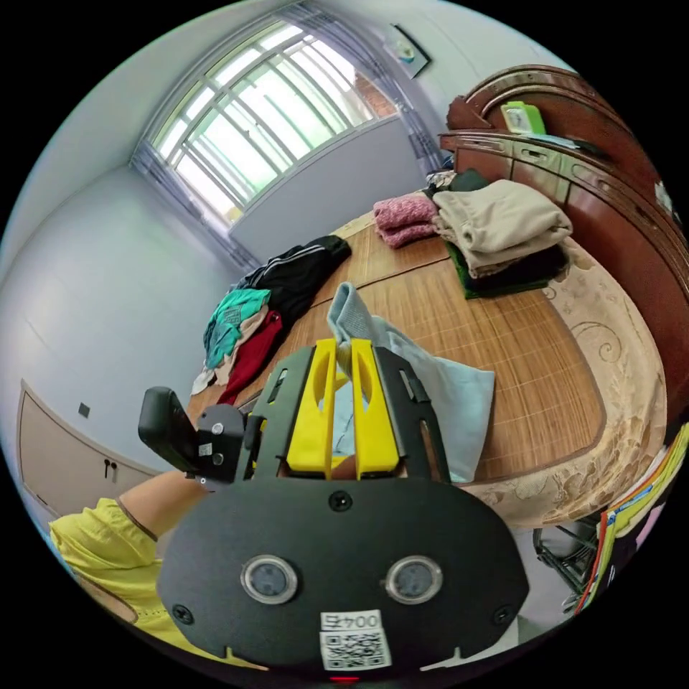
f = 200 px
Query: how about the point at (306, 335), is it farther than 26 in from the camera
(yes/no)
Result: Yes
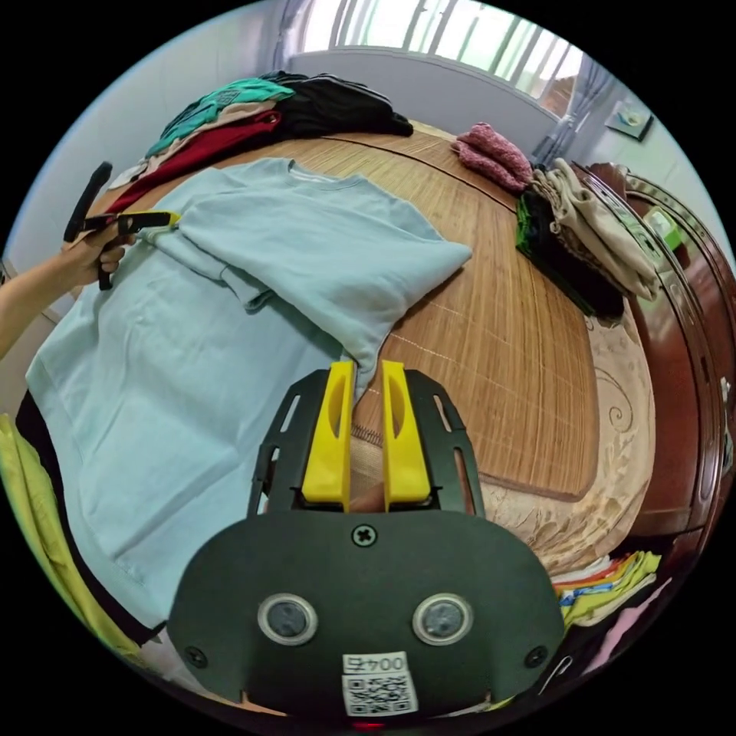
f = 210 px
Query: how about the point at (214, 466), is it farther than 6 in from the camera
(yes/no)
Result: Yes
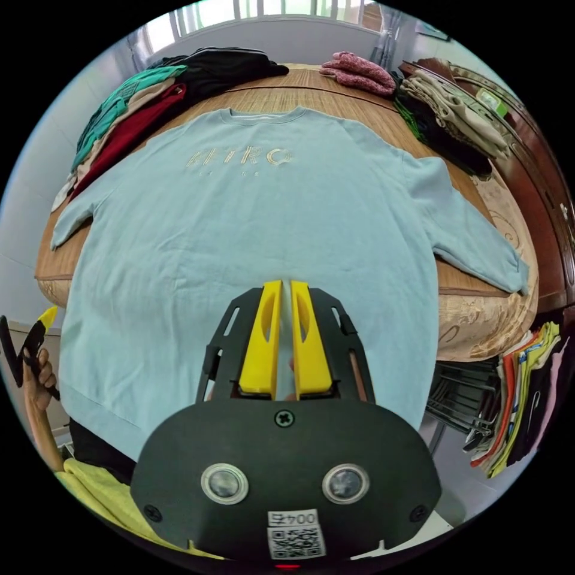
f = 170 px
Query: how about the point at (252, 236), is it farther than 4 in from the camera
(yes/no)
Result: Yes
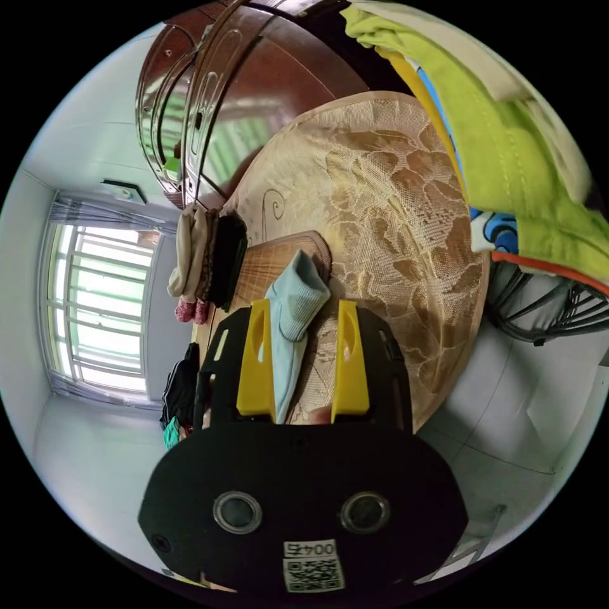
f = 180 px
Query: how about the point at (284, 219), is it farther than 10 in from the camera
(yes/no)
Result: Yes
